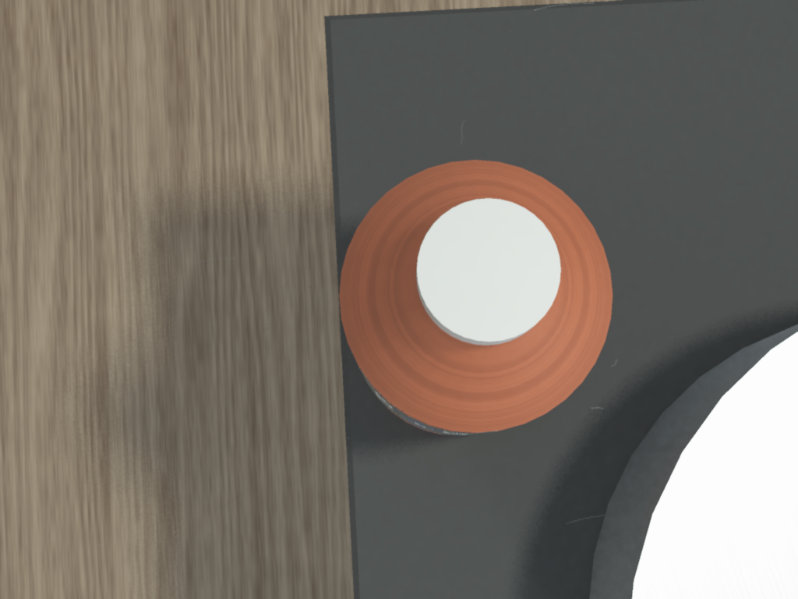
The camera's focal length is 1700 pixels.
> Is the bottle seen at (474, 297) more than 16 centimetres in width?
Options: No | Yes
No
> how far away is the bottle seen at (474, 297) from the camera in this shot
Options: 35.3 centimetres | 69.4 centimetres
35.3 centimetres
